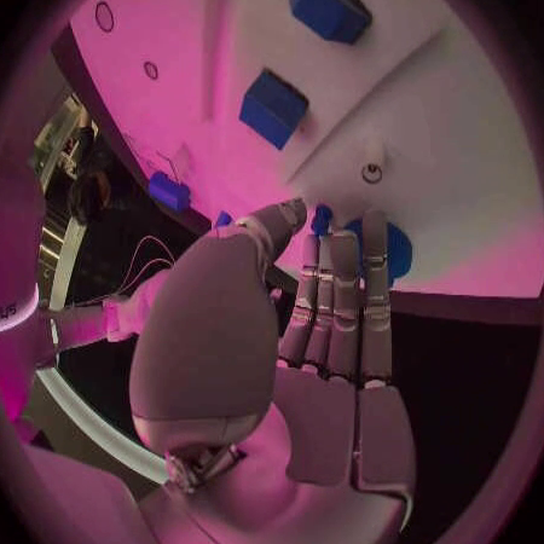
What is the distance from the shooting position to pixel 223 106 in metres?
0.071

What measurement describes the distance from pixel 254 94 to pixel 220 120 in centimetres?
5.2

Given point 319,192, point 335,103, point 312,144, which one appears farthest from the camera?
point 319,192

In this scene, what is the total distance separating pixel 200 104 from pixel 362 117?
84 mm

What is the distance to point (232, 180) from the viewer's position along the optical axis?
0.449 ft

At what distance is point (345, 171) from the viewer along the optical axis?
7.6 centimetres

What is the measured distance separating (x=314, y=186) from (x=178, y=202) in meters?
0.185

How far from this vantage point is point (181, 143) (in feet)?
0.376

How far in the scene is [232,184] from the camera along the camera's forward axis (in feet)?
0.465

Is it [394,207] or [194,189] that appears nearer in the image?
[394,207]

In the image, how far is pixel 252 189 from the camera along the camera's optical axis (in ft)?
0.441

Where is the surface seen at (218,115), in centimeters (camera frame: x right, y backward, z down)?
(-3.2, -7.9, -7.6)

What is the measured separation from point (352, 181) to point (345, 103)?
0.041m

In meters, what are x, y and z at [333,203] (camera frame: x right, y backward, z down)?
(0.041, -0.102, -0.037)

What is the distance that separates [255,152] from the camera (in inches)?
3.72

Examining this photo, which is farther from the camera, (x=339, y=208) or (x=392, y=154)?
(x=339, y=208)

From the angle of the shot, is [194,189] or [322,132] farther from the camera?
[194,189]

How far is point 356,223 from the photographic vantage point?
0.103 metres

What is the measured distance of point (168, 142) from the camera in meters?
0.112

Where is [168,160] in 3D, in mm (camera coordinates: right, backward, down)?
(-93, -117, -81)

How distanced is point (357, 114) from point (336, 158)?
24 millimetres

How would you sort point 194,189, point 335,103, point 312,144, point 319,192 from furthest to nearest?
point 194,189 → point 319,192 → point 312,144 → point 335,103
